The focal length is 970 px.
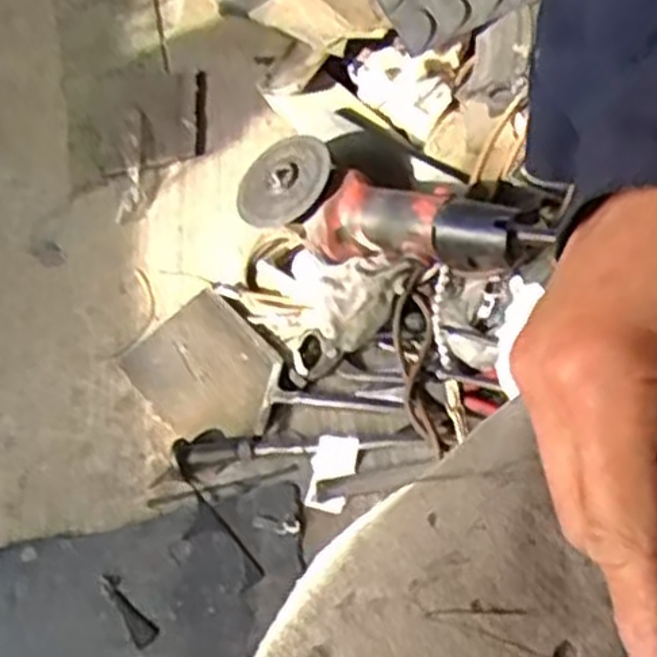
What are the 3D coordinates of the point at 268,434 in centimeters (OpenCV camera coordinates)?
(-4.9, 8.8, 81.0)

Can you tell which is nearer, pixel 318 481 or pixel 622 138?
pixel 622 138

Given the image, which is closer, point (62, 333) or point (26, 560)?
point (26, 560)

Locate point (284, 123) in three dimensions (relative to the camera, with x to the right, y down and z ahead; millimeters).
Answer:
(-40, -190, 909)

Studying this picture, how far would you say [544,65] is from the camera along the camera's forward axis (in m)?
0.332

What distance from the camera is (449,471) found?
0.359 m

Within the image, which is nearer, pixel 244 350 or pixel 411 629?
pixel 411 629

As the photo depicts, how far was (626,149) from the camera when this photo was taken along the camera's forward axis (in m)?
0.260

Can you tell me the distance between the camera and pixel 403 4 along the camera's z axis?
2.698ft

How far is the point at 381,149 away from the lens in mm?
835

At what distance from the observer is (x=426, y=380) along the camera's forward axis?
0.775m

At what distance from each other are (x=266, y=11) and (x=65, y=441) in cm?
40.6

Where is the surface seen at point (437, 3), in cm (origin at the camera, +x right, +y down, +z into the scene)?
(9.2, -27.6, 81.6)

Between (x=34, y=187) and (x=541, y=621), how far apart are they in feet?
2.421

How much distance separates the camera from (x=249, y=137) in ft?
2.979

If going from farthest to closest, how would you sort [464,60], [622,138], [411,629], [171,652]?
[464,60] > [171,652] > [411,629] > [622,138]

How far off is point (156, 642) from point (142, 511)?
0.345 ft

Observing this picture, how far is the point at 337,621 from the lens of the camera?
0.319 m

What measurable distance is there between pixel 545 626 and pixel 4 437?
667 millimetres

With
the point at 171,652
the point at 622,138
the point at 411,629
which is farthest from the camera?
the point at 171,652

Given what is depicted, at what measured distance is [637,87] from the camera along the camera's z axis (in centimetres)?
27.7

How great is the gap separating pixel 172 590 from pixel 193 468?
0.315 feet

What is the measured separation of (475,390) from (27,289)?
1.347 feet
